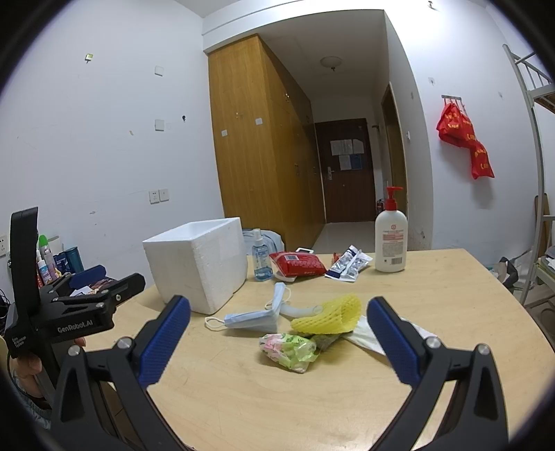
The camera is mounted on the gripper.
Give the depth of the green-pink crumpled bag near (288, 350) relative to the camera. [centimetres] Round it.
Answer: 26 cm
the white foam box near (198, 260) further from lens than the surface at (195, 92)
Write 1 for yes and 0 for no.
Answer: 0
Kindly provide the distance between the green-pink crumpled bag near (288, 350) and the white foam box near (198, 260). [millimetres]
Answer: 221 mm
